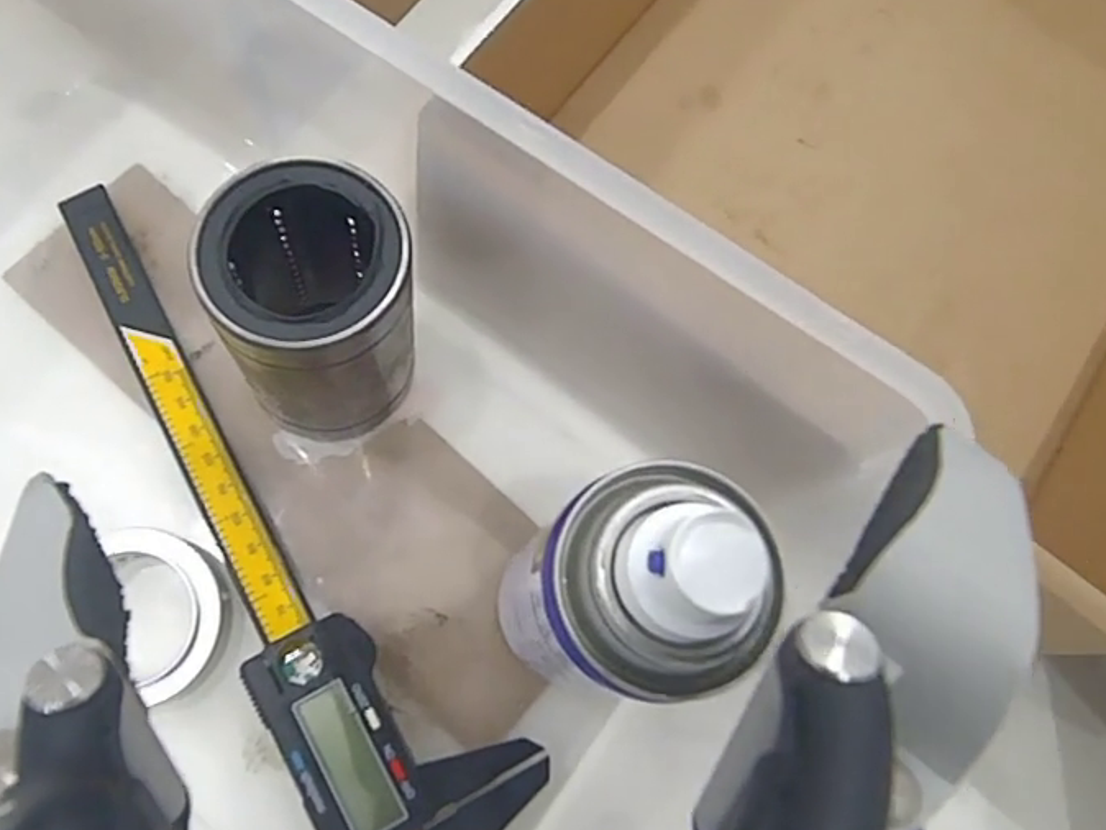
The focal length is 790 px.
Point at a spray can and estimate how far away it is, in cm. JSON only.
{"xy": [648, 589], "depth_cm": 12.5}
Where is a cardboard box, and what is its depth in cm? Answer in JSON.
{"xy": [991, 12], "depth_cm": 29.5}
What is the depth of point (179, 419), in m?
0.233
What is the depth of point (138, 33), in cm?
23.8
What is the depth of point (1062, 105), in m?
0.285
